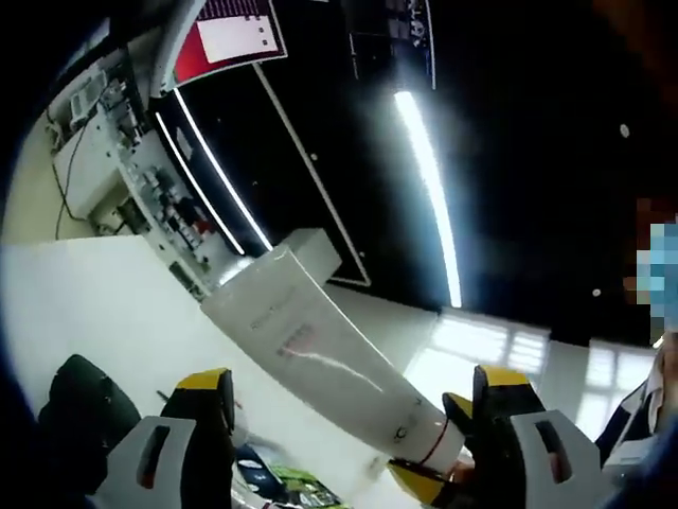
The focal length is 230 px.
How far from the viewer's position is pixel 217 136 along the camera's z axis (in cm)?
340.2

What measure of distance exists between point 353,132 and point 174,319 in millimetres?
2484

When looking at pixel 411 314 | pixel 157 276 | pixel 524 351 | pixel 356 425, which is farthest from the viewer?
pixel 411 314

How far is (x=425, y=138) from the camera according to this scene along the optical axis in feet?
4.96

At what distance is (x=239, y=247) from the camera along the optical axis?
543.5 centimetres

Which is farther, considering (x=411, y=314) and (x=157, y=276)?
(x=411, y=314)

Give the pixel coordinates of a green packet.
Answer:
(298, 493)

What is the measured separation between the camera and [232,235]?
5.23 meters

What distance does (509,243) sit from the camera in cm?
201.3

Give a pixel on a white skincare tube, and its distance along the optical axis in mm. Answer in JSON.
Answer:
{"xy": [319, 361], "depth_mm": 92}

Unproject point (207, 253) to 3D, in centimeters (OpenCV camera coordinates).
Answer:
(-349.9, -34.6, 473.7)

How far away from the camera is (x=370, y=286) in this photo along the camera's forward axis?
13.458 feet

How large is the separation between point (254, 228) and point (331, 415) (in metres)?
5.26

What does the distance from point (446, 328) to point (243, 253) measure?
5079 mm

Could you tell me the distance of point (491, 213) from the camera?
6.376 ft

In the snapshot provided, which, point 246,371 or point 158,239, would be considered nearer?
point 246,371

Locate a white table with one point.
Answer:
(85, 308)

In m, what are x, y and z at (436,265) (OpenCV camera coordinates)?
(1.176, -0.032, 2.856)

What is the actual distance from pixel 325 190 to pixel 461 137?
1920mm

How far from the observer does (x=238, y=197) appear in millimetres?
4396
